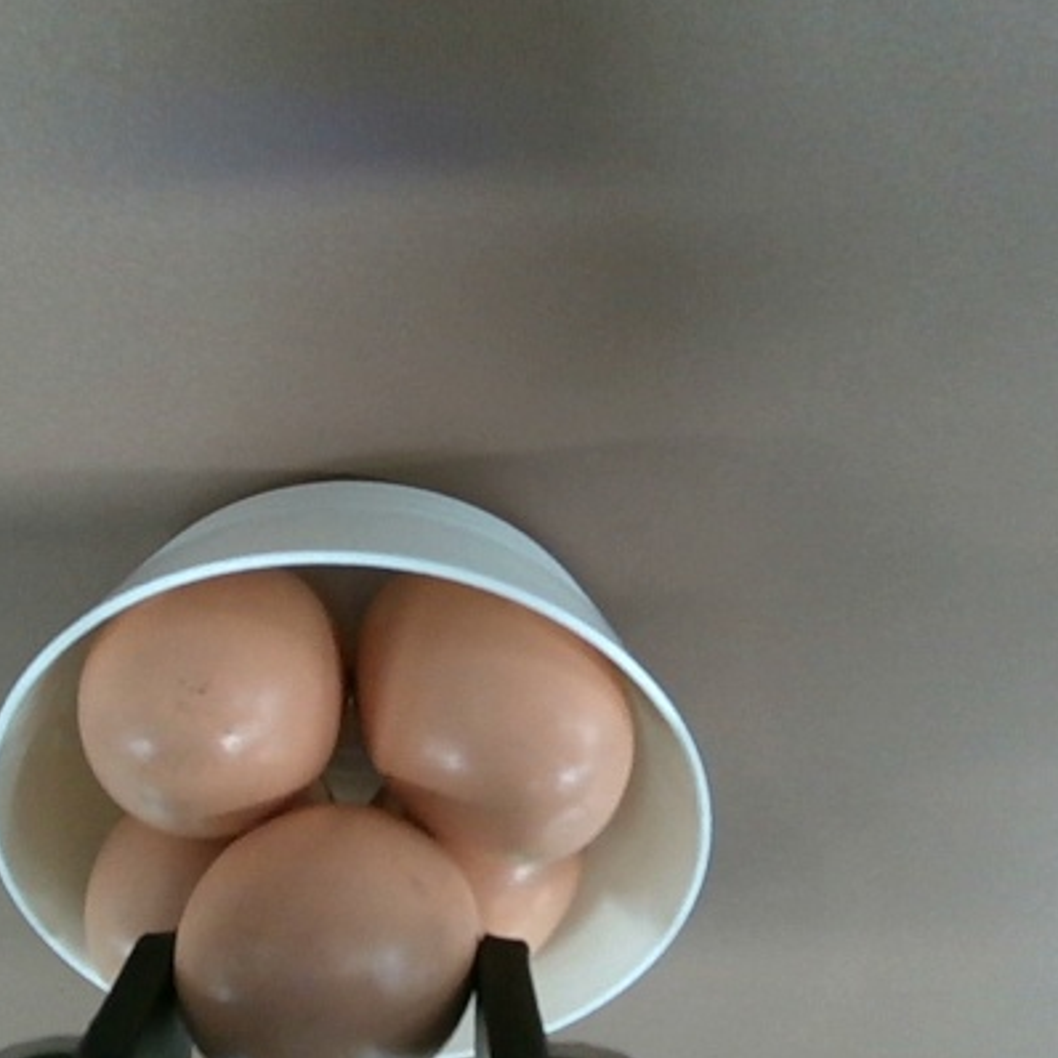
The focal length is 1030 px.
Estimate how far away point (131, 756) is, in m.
0.15
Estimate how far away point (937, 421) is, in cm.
17.5
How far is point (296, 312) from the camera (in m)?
0.17
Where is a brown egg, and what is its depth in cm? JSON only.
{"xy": [325, 950], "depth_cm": 13.7}
